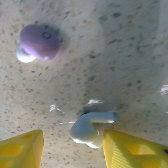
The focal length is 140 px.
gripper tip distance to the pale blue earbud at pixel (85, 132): 12 millimeters
